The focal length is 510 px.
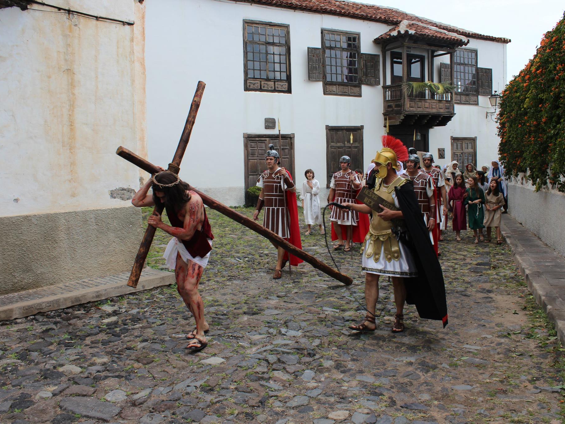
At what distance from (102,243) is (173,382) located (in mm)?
3485

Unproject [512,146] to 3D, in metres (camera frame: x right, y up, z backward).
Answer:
(5.79, 1.64, -12.63)

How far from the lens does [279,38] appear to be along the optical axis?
18306mm

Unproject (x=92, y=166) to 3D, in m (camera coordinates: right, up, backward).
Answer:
(-2.56, 0.62, -6.92)

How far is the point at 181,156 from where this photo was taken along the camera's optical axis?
4.85 metres

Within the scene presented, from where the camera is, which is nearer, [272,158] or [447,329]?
[447,329]

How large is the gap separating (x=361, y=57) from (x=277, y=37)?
3.86 m

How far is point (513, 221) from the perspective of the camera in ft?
46.0

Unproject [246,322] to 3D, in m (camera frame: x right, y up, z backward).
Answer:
(-0.39, -1.19, -5.49)

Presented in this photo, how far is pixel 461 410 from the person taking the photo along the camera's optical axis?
11.4 ft

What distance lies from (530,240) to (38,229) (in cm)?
895

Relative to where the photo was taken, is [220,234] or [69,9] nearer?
[69,9]

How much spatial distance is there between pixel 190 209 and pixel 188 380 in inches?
57.8

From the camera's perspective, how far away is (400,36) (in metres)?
19.8

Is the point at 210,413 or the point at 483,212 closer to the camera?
the point at 210,413

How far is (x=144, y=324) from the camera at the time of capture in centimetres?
547

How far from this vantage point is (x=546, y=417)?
3.33 m

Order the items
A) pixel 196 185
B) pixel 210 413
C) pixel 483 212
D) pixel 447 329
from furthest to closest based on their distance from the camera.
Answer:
pixel 196 185
pixel 483 212
pixel 447 329
pixel 210 413

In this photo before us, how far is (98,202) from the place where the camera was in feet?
22.9

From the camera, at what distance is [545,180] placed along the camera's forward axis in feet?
29.7

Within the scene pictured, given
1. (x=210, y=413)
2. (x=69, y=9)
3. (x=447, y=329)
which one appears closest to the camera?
(x=210, y=413)

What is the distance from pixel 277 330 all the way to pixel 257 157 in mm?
13313

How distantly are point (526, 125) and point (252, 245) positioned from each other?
5935 millimetres
